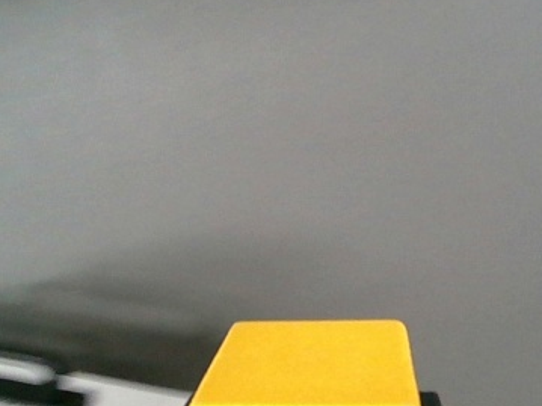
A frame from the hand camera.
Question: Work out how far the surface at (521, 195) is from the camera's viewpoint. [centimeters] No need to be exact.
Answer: Approx. 45 centimetres.

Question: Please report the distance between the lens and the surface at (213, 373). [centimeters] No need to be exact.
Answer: Approx. 13 centimetres.

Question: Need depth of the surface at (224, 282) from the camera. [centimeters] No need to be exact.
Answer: Approx. 52 centimetres.

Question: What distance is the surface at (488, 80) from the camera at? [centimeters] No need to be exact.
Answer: Approx. 43 centimetres.

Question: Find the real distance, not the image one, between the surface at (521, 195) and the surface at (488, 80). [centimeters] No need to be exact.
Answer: Approx. 10 centimetres.

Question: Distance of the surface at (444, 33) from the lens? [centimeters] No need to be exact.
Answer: Approx. 43 centimetres.

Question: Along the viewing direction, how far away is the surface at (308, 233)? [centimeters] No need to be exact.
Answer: Approx. 50 centimetres.

